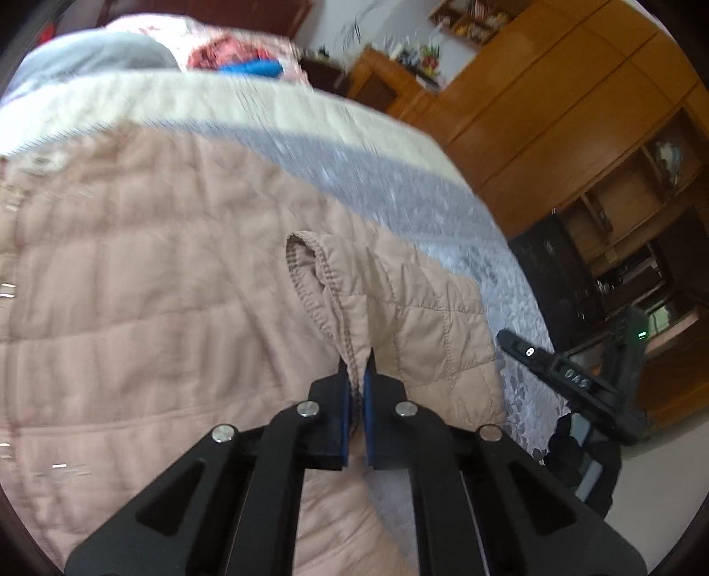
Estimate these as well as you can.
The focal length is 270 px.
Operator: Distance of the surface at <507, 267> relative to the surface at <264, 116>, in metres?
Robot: Best guess: 0.452 metres.
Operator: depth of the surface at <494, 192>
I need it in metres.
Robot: Roughly 1.281 metres.
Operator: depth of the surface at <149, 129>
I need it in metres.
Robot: Its depth is about 0.153 metres.
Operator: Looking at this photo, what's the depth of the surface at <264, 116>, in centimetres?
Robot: I'd say 27.2 centimetres.
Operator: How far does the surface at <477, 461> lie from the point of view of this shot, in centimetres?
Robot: Estimated at 5.7 centimetres.
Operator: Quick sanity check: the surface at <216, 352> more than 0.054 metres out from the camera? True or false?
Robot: true
